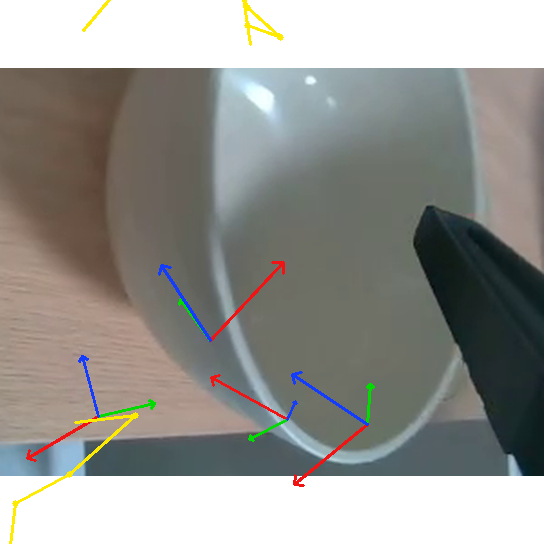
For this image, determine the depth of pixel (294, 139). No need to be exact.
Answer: 21 cm
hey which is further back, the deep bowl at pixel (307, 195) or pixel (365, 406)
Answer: the deep bowl at pixel (307, 195)
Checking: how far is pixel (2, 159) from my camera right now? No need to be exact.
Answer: 13 cm
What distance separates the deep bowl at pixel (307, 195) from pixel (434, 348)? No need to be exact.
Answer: 7 cm
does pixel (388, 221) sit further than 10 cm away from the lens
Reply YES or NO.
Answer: YES
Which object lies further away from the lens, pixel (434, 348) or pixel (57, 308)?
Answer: pixel (434, 348)
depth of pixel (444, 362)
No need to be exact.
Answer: 19 cm
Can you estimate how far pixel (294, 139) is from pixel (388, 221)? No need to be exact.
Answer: 4 cm
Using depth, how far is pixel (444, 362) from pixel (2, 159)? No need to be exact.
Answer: 14 cm
